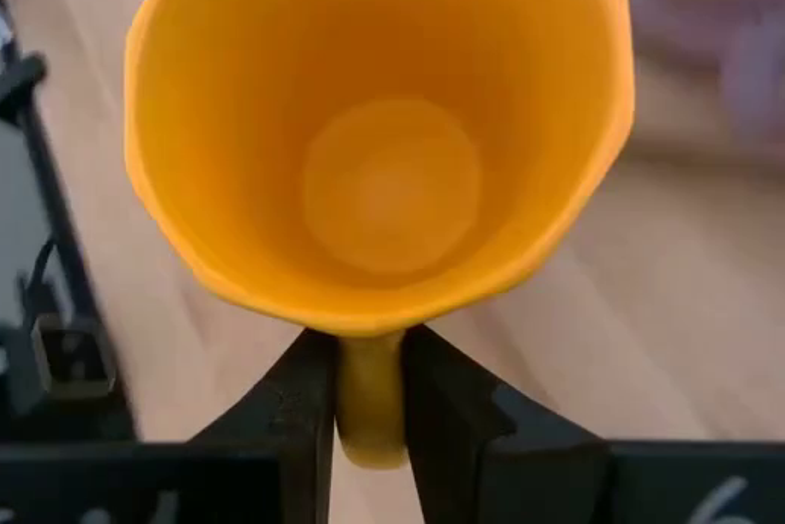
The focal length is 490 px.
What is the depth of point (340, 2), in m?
0.113
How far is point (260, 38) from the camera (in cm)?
11.5
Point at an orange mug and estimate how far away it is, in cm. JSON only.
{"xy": [378, 120], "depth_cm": 14.0}
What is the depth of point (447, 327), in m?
0.231
